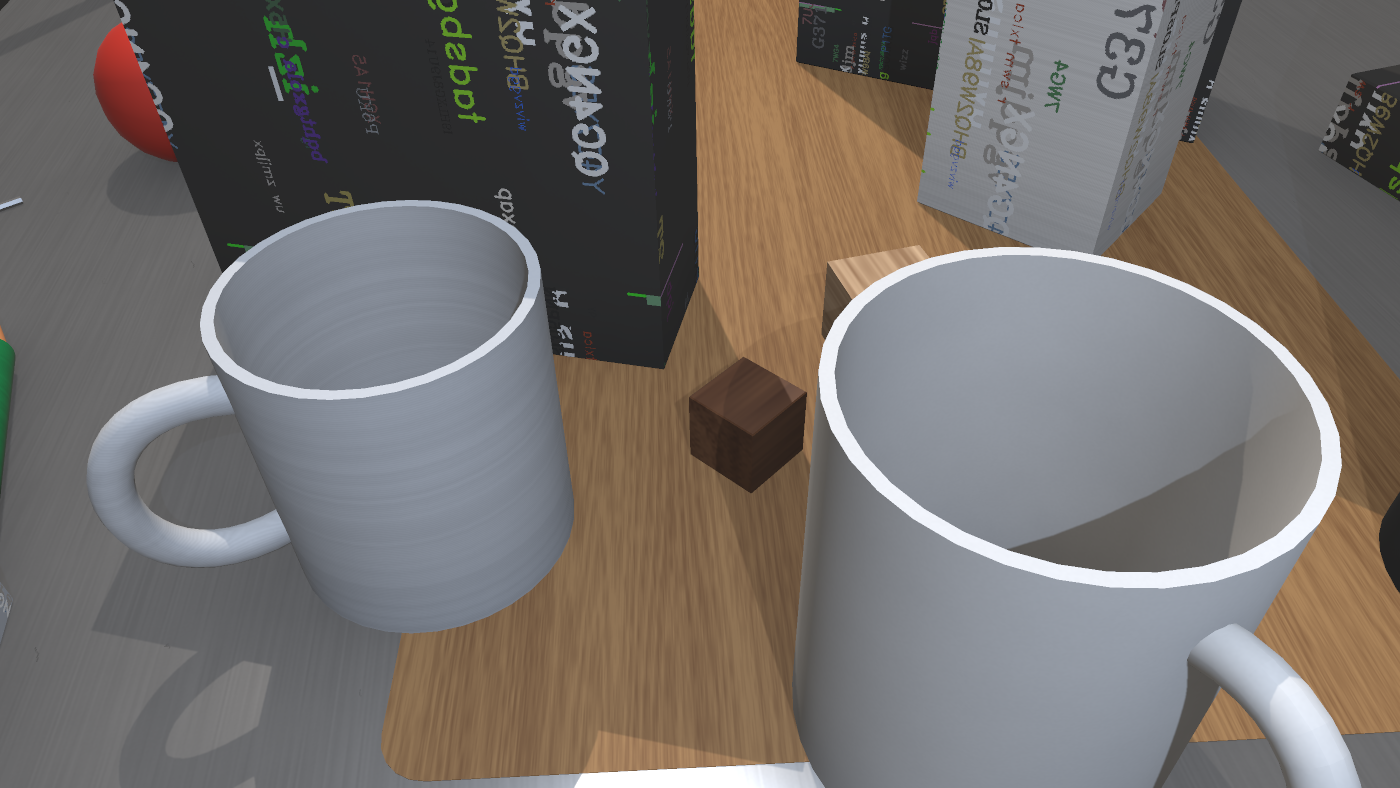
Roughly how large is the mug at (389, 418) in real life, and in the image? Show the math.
True size ≈ 10.9 cm
Endpoints: (88, 462), (558, 394)
Apparent size = √((558 - 88)² + (462 - 394)²) = 475 px
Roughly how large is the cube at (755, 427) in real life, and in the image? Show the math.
True size ≈ 3.8 cm
Endpoints: (698, 390), (796, 454)
Apparent size = √((796 - 698)² + (454 - 390)²) = 117 px
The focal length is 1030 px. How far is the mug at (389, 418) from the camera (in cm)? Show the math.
Distance = focal length × true size / apparent size = 1030 × 10.9 / 475 = 23.6 cm
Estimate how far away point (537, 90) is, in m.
0.292
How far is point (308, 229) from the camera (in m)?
0.269
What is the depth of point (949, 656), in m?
0.178
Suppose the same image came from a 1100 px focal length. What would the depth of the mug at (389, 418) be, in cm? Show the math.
Distance = focal length × true size / apparent size = 1100 × 10.9 / 475 = 25.2 cm
